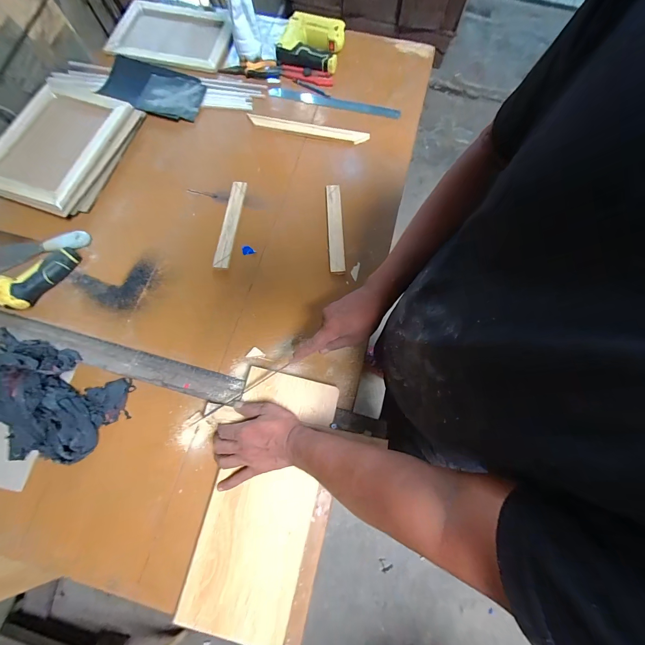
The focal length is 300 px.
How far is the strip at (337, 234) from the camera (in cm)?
63.1
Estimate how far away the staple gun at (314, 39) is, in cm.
74.9
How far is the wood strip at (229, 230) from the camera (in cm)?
62.4
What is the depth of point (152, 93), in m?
0.691
